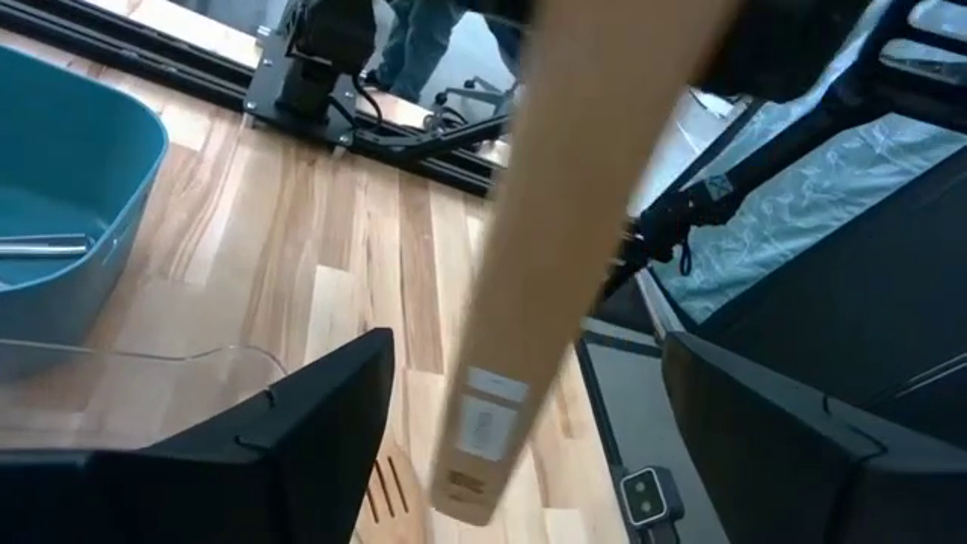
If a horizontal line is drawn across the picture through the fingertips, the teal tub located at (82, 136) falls above it.
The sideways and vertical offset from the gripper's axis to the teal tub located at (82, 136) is 30.6 cm to the left and 3.1 cm up.
